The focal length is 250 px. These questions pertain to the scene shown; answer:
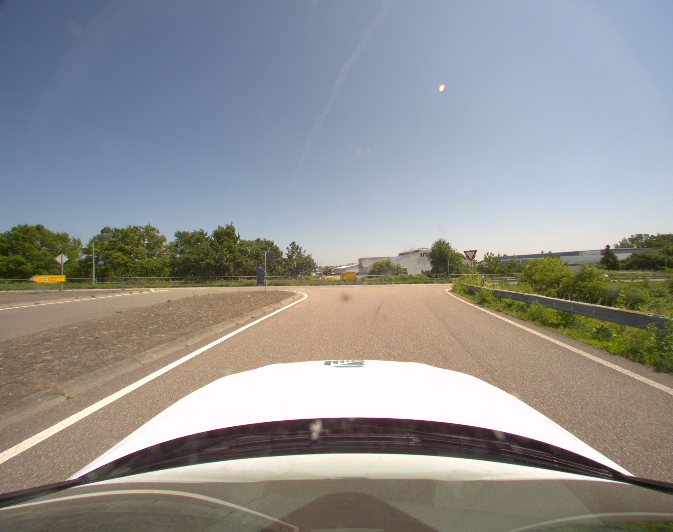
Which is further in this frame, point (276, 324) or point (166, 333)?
point (276, 324)

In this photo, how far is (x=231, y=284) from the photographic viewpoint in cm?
3242

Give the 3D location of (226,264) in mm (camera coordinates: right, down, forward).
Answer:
(-16064, -43, 35139)

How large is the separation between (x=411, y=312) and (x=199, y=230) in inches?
1625

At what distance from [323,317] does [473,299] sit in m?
7.72

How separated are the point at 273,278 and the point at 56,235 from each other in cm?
3146

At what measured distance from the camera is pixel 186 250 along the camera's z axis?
3777cm

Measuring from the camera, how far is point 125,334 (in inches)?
216

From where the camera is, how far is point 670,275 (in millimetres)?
25023

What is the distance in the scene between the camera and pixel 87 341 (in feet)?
16.0

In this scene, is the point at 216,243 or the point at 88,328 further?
the point at 216,243

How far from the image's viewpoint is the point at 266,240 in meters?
40.1

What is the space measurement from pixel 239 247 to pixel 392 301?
32.8 meters

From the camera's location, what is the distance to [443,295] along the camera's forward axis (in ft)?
46.3

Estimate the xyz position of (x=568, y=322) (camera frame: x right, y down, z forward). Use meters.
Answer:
(5.57, 1.40, 6.18)

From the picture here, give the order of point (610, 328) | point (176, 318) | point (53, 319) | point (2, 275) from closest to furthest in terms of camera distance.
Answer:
point (610, 328), point (176, 318), point (53, 319), point (2, 275)

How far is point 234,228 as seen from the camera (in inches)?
1537

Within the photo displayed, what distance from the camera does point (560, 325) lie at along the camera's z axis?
620 centimetres

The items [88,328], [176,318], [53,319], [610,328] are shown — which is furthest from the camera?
[53,319]

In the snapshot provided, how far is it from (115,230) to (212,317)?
1692 inches

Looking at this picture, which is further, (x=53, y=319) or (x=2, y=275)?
(x=2, y=275)

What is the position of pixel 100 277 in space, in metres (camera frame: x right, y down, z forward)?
(-33.20, 1.74, 34.74)

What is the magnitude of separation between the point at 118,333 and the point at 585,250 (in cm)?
10201
